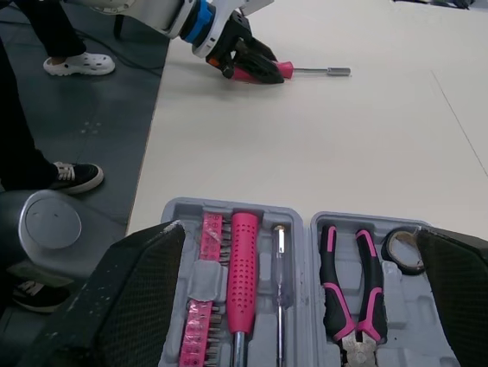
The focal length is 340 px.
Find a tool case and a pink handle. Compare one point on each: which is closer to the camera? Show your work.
Tool case: at (471, 319), depth: about 7.4 cm
Pink handle: at (240, 287), depth: about 25.5 cm
Depths: 7.4 < 25.5
Closer to the camera: tool case
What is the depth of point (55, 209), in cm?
34.6
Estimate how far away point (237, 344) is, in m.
0.234
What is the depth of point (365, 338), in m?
0.248
